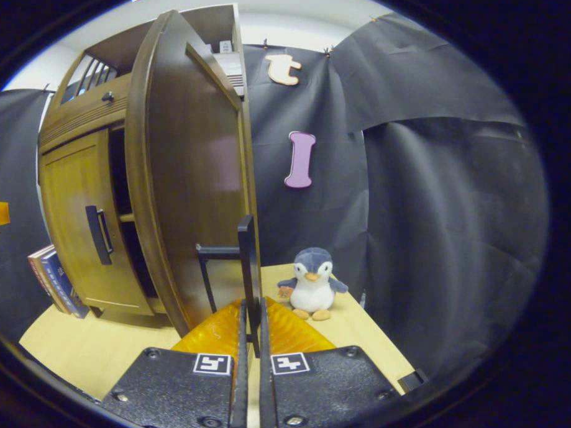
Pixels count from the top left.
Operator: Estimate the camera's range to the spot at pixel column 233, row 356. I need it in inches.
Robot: About 2.5 inches from the camera.
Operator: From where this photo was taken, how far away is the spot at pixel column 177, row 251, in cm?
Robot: Depth: 11.4 centimetres.
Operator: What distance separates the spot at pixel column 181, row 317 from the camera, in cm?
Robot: Roughly 11.0 centimetres.
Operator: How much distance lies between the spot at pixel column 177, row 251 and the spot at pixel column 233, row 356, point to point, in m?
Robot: Approximately 0.083 metres.
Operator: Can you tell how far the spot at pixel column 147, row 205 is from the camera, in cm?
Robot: It's about 8.8 centimetres away.
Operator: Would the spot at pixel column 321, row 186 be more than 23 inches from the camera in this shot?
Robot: Yes
